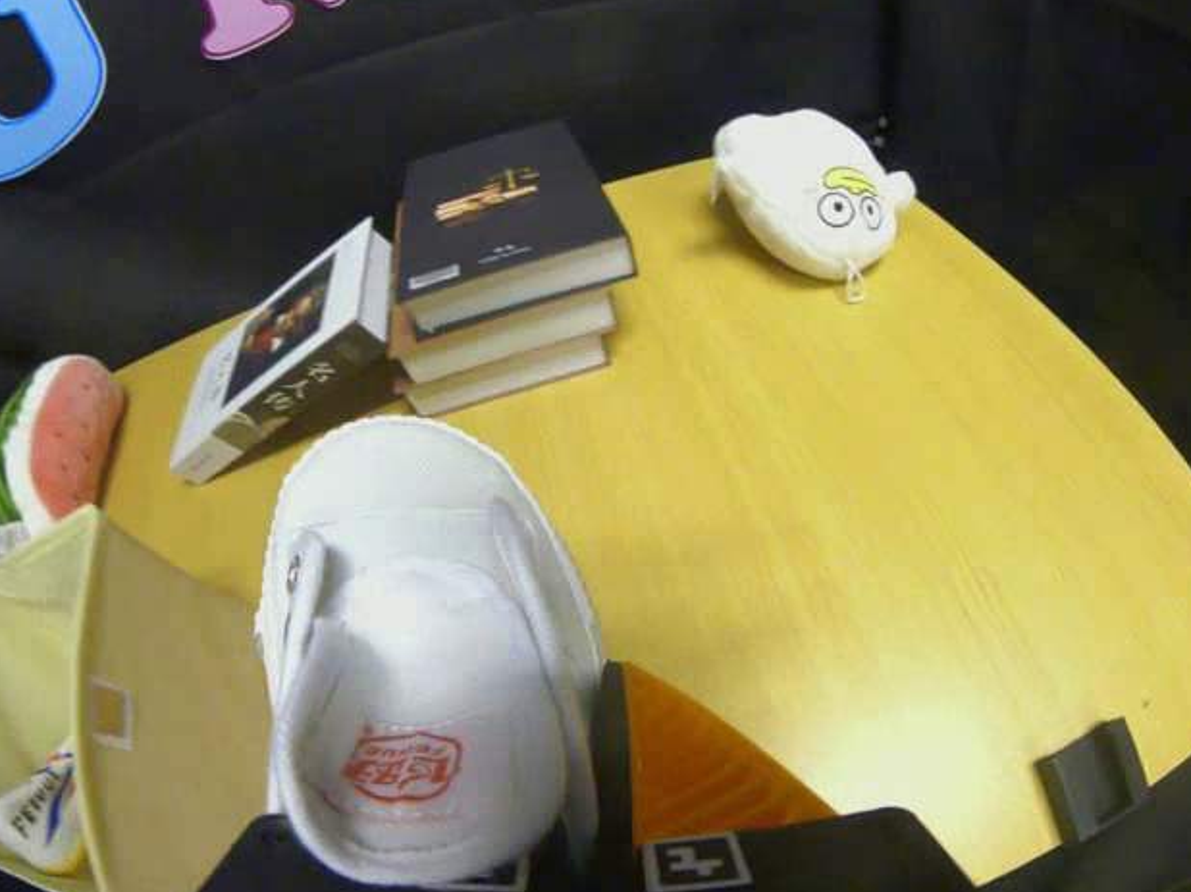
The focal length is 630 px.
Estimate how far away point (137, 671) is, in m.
0.240
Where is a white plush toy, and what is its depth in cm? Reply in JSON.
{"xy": [814, 191], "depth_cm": 45.4}
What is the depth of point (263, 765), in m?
0.299
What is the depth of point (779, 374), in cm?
46.4
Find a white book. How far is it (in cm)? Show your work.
Position in the image: (575, 355)
Endpoints: (411, 403), (604, 347)
Size in pixels = √((604 − 411)² + (403 − 347)²) = 201 px
True size ≈ 16.3 cm
Distance from the camera = focal length × true size / size in pixels = 630 × 16.3 / 201 = 51.1 cm
